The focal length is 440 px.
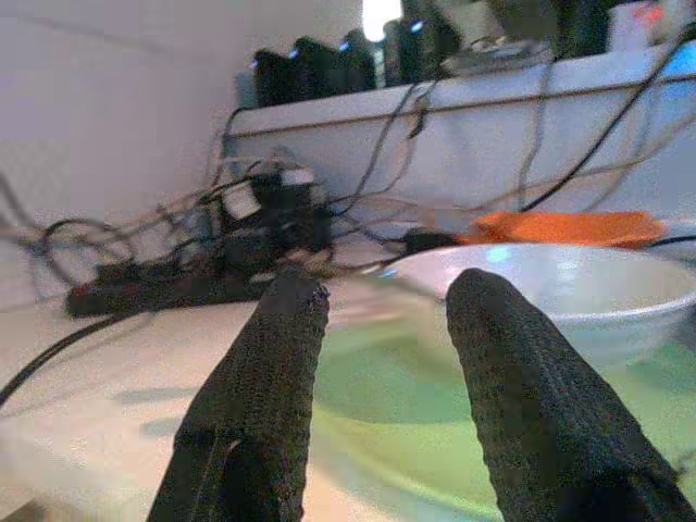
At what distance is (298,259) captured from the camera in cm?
57.8

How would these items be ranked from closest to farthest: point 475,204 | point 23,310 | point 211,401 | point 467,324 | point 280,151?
point 211,401 → point 467,324 → point 23,310 → point 475,204 → point 280,151

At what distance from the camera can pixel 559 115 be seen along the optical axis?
553 millimetres

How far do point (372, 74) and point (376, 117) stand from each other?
0.117 metres

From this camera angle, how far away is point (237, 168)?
0.783 m

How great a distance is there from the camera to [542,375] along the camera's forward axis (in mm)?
65

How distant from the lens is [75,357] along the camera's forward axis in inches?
14.67

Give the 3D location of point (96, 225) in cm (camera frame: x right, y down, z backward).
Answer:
(-34.4, -4.8, -58.6)

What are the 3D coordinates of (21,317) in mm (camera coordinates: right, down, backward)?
(-375, 63, -494)

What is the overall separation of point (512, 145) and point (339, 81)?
0.333 meters

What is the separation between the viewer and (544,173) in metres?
0.572

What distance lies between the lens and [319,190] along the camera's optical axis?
685 mm

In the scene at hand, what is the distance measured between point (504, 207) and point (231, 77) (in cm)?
55.9

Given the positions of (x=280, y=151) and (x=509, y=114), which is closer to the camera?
(x=509, y=114)

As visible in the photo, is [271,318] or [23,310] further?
[23,310]

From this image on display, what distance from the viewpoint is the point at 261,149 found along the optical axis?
797 millimetres

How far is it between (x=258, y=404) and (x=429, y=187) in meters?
0.620

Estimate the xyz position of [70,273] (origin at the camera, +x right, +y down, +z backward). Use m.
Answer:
(-0.366, 0.015, -0.565)

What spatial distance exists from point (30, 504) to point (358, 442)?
0.226m

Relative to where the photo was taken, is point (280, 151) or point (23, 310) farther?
point (280, 151)

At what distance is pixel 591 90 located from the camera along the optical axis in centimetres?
53.2

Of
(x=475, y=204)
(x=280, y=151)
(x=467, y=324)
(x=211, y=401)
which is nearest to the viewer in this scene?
(x=211, y=401)

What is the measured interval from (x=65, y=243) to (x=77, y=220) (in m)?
0.033
